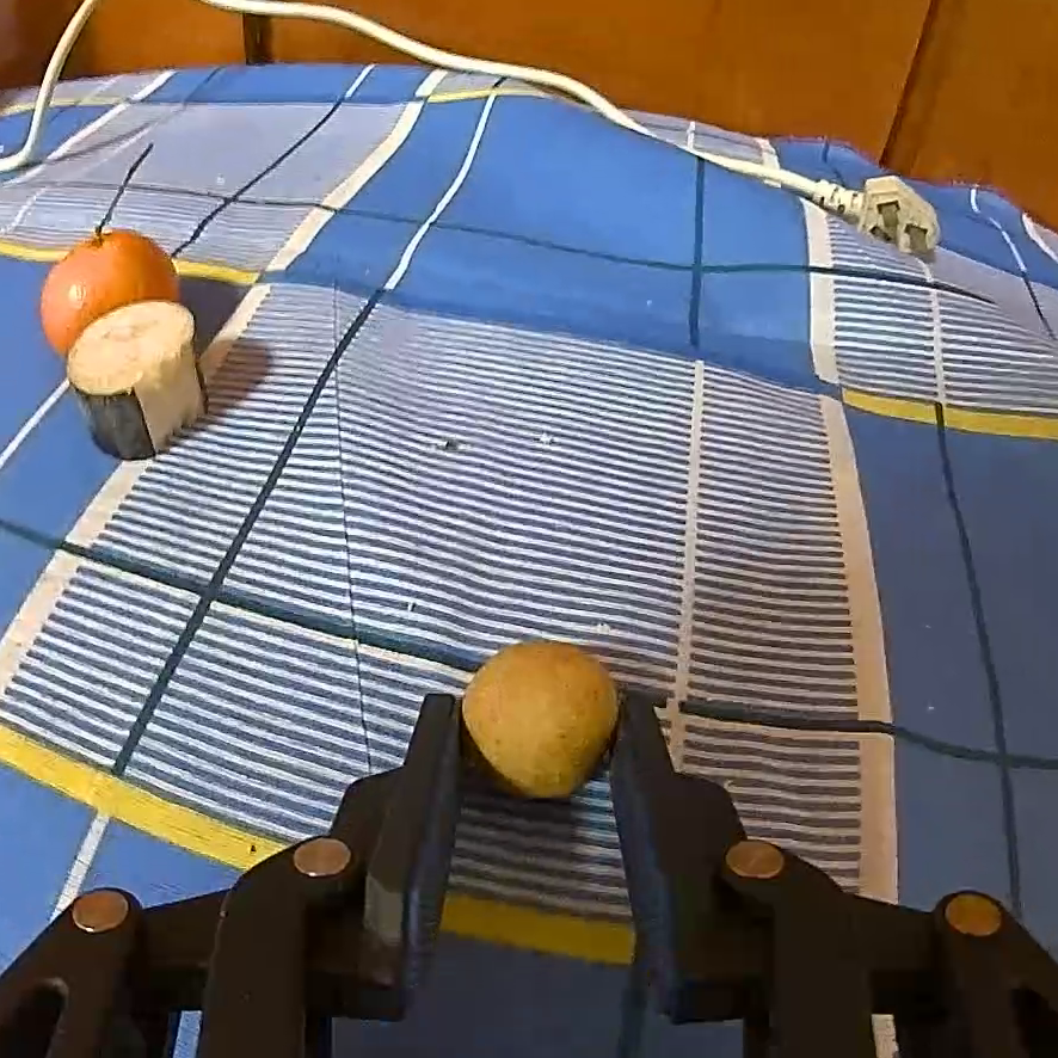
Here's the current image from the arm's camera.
Name the side of the small orange near 117,269 where the tan round fruit near 541,705 is, left or right. right
If the photo is cropped starting at the lower edge, would the tan round fruit near 541,705 be removed before the small orange near 117,269? yes
Putting the tan round fruit near 541,705 and the small orange near 117,269 in a lunchbox without changing their sideways order in the image, on which side does the small orange near 117,269 end up: right or left? left
